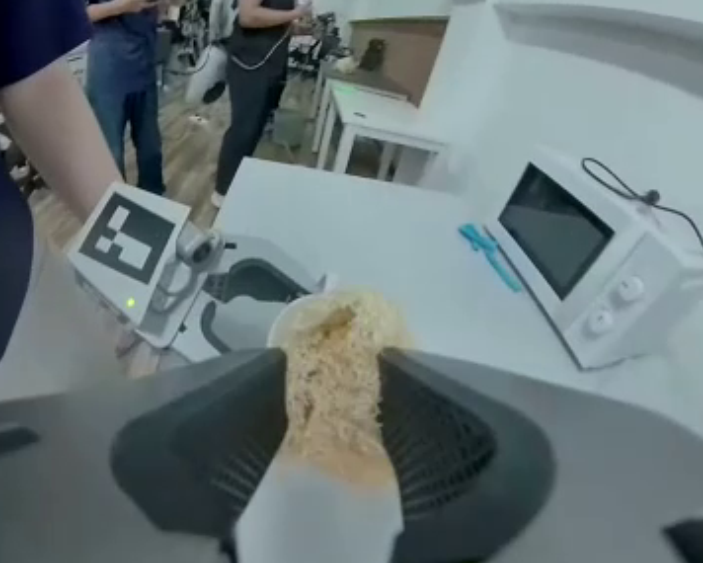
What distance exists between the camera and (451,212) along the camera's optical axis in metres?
0.763

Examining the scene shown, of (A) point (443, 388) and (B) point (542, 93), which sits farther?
(B) point (542, 93)

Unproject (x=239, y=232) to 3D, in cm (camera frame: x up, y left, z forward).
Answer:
(8.2, 19.7, 49.9)

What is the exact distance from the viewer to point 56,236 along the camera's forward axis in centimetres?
117.1

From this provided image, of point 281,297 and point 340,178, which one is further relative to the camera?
point 340,178

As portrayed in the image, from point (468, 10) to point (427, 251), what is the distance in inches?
57.93

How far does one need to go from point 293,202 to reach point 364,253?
19.3 cm

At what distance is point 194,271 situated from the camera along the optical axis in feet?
0.693

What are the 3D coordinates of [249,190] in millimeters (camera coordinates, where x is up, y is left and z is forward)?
(188, 218, 590)

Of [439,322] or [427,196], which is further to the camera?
[427,196]

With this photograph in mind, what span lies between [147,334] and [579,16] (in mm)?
1473

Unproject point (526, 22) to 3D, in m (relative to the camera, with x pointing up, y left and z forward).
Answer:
(1.152, -0.875, 0.957)

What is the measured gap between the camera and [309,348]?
0.360ft

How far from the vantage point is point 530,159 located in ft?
1.856

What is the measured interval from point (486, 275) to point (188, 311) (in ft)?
1.843

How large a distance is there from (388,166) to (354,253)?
1874 mm

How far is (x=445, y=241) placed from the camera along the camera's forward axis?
651mm

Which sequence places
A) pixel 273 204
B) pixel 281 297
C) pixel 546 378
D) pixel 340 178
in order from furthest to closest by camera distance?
pixel 340 178 > pixel 273 204 > pixel 546 378 > pixel 281 297

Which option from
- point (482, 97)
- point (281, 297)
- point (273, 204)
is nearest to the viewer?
point (281, 297)

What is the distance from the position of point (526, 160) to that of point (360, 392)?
67.3 centimetres

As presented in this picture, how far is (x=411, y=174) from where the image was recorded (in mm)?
1771

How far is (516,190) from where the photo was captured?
0.615 meters

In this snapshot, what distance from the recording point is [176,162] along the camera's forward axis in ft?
6.320
